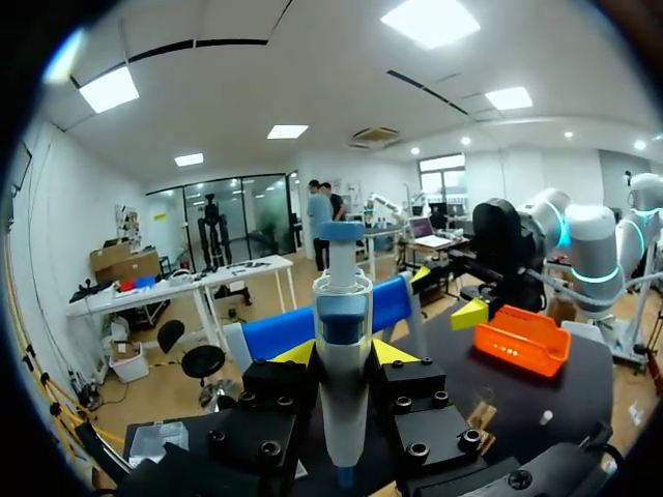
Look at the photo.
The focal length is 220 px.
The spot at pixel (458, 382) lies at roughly 0.40 m from the camera.
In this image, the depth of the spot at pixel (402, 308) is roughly 0.35 m.
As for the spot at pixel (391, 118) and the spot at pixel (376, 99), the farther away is the spot at pixel (391, 118).
